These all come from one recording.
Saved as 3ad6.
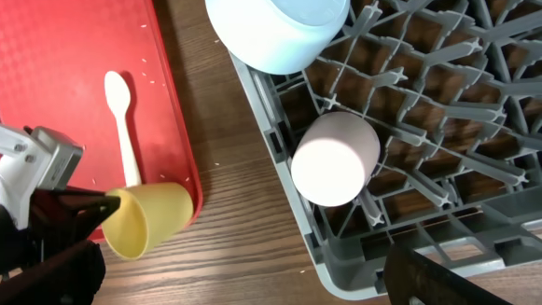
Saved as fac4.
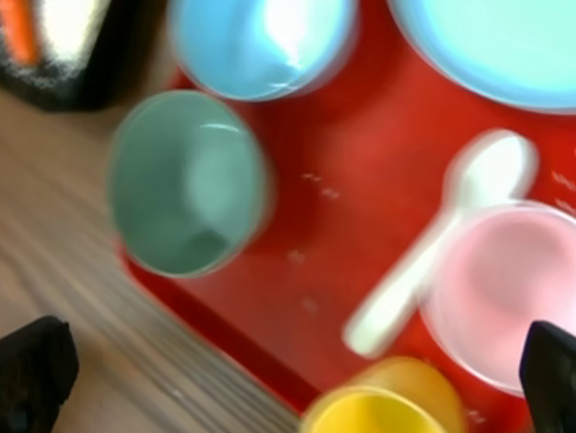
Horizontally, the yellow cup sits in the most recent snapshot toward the right.
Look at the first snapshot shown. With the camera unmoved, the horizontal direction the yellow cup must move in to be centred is right.
